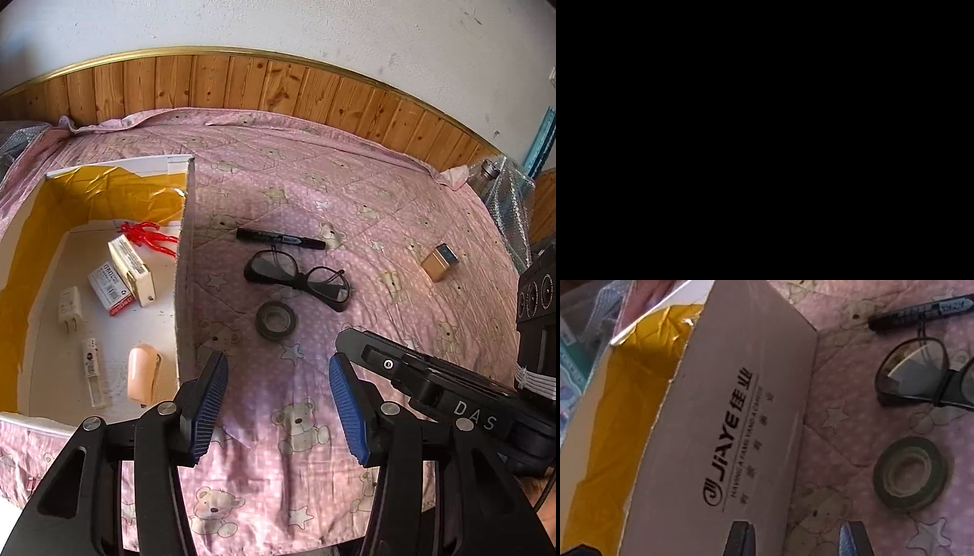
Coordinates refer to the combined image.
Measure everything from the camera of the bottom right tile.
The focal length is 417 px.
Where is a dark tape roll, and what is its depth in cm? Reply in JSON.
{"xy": [912, 473], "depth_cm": 24.8}
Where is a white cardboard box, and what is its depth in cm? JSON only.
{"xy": [742, 411], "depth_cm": 29.0}
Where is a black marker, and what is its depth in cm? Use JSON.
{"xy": [947, 308], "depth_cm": 28.8}
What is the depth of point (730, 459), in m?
0.271
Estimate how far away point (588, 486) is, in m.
0.403
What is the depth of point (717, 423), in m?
0.270
